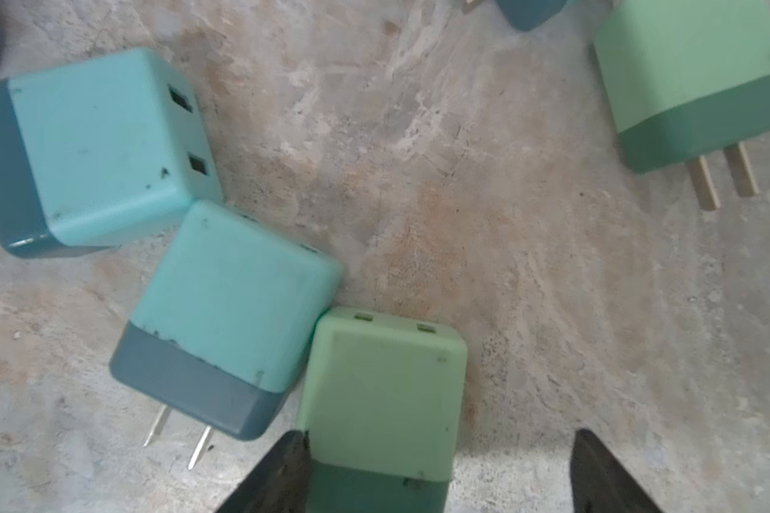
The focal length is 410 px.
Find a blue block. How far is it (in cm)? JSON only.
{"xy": [215, 341], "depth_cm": 9.9}
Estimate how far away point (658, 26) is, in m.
0.110
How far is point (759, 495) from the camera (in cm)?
13.4
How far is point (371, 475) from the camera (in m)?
0.101
